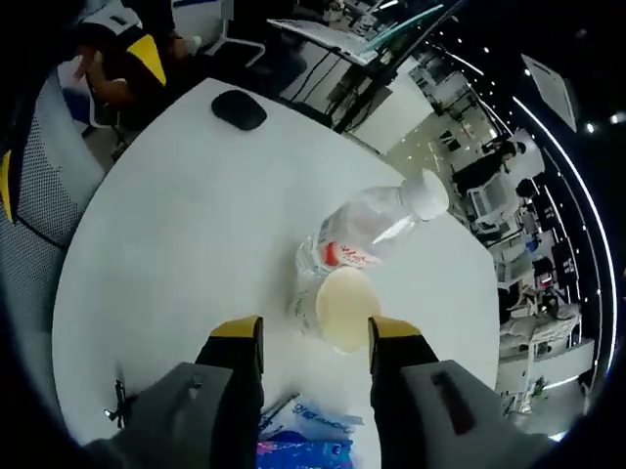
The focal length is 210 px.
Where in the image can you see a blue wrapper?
(303, 435)

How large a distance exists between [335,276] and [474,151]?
14.612 ft

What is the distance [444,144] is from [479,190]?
248.8 centimetres

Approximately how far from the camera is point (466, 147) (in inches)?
130.87

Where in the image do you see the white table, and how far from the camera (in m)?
[176, 244], 0.183 m

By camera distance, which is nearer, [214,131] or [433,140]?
[214,131]

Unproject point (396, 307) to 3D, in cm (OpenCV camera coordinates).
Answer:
(12.7, 12.2, 29.3)

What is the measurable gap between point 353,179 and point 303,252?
192mm

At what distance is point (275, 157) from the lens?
0.960ft

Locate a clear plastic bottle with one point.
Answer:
[367, 234]

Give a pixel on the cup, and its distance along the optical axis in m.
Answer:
(337, 308), 0.157 m

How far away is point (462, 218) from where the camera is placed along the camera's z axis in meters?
2.403

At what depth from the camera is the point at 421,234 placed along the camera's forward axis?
0.405m

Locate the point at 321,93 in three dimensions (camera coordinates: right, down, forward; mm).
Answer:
(42, -1153, 1464)

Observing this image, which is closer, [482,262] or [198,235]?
[198,235]

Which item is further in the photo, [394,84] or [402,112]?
[402,112]

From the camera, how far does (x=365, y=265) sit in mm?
172

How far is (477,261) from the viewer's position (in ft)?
1.793

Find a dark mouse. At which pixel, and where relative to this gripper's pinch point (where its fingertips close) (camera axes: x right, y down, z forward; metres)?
(240, 110), offset (-0.130, -0.242, 0.141)

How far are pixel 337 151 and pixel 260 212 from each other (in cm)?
20.8

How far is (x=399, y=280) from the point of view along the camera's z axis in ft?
1.045

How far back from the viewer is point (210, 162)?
23.8 centimetres
